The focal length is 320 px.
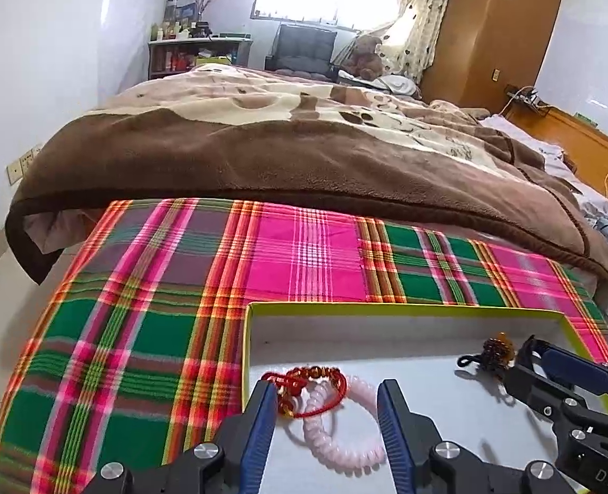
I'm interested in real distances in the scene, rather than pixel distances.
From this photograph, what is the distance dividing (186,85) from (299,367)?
0.973 metres

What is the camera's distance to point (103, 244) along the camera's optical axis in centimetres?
25.2

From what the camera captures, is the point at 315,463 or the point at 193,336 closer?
the point at 315,463

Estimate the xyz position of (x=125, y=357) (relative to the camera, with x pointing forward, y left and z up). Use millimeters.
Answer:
(170, 112, -63)

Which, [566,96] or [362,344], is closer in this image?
[362,344]

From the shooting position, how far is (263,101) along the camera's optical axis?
0.857 meters

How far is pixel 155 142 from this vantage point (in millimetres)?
577

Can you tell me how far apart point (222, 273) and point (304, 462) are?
153mm

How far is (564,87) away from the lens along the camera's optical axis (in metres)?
1.395

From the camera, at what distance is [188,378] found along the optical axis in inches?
6.63

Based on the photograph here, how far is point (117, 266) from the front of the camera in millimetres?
226

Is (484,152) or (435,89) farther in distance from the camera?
(435,89)

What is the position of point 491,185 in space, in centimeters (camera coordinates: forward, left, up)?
(74.9, -49.0, 18.3)

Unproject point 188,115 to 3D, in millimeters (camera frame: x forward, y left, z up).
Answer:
(673, 266, 311)

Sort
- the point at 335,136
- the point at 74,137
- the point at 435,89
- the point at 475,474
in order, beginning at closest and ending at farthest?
the point at 475,474 → the point at 74,137 → the point at 335,136 → the point at 435,89

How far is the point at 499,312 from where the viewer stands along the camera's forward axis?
214 mm

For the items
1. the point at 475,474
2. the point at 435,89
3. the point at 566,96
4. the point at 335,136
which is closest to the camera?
the point at 475,474

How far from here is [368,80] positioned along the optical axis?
2.283 m

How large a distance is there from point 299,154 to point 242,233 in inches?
15.55

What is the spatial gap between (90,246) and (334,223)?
0.238m

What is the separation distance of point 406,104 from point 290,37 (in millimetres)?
1549

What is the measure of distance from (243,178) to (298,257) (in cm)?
36.1

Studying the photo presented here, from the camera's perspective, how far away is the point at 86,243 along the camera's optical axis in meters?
0.253
